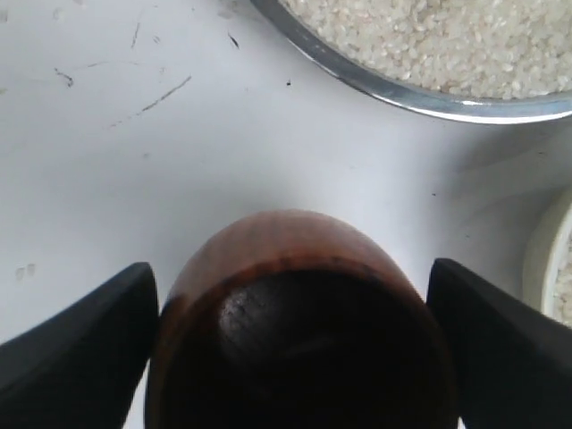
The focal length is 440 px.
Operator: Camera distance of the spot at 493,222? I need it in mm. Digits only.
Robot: 194
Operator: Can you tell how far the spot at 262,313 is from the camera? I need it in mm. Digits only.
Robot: 138
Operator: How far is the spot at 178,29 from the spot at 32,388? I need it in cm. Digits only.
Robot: 15
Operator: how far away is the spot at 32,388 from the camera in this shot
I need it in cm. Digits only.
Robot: 7
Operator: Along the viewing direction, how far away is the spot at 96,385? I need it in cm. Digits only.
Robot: 9
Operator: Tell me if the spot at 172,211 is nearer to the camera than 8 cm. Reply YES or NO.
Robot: NO
